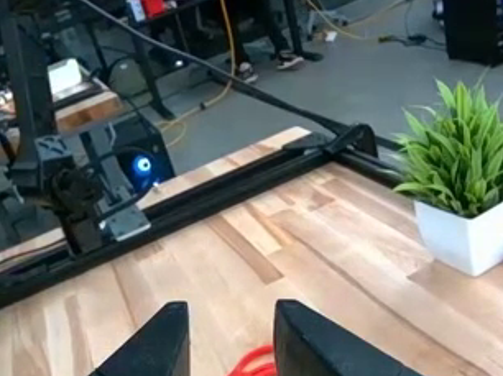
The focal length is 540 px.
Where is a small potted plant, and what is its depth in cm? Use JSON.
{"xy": [469, 146], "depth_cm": 43.3}
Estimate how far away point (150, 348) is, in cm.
8.3
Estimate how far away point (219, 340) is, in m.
0.526
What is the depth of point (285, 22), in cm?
538.3
